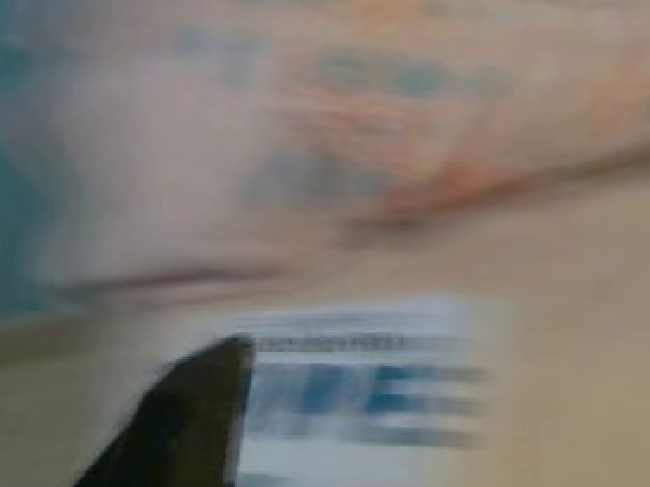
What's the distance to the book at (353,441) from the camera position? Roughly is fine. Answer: approx. 10 in
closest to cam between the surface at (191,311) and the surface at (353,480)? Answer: the surface at (353,480)
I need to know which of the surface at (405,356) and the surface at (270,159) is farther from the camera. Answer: the surface at (270,159)
